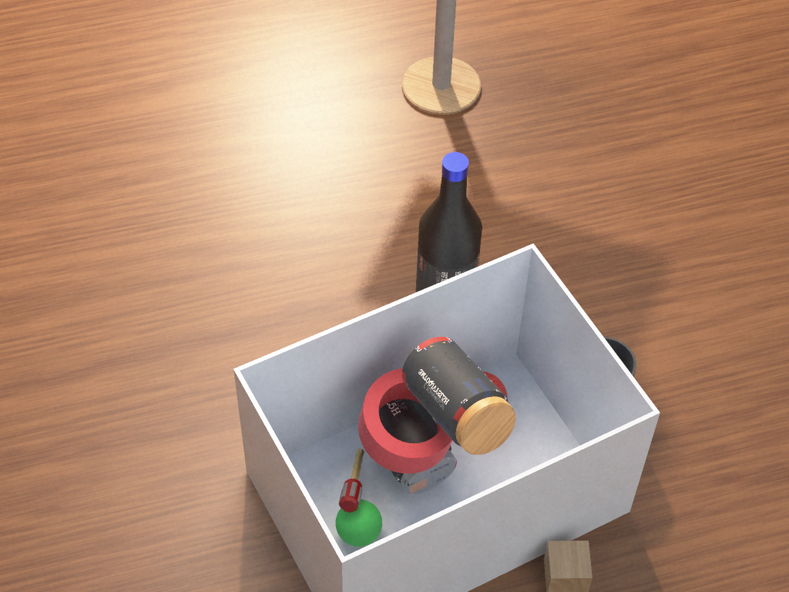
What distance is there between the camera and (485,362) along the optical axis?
184.5 cm

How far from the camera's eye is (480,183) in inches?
80.45

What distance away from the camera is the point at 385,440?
1639mm

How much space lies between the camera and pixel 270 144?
2081mm

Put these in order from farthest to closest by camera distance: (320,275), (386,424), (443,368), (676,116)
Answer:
(676,116), (320,275), (386,424), (443,368)

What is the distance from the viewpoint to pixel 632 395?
5.239 ft

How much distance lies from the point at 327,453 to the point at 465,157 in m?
0.399

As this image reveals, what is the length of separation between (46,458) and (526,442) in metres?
0.582

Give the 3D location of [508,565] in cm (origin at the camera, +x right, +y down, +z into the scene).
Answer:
(13.0, 30.8, 167.5)

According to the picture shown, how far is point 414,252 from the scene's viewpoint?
1968mm

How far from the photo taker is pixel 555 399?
1.804m

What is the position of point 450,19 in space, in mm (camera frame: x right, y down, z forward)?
(77, -383, 2033)

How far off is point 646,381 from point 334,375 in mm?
421

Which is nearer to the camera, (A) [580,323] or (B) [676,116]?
(A) [580,323]

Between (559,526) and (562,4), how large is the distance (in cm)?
93.7

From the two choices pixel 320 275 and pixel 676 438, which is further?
pixel 320 275

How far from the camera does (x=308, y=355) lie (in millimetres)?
1631
